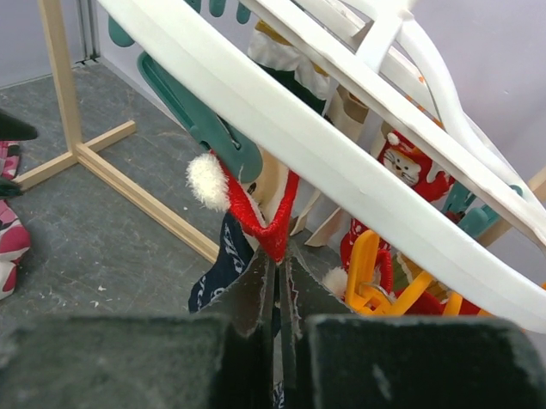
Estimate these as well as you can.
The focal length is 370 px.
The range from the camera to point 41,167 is 64.7 centimetres.
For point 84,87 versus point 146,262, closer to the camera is point 146,262.
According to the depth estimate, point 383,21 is 24.0 centimetres from the camera.
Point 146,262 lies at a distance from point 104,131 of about 32.7 centimetres.
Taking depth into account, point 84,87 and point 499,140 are 82.4 centimetres apart.
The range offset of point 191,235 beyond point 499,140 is 14.9 centimetres.
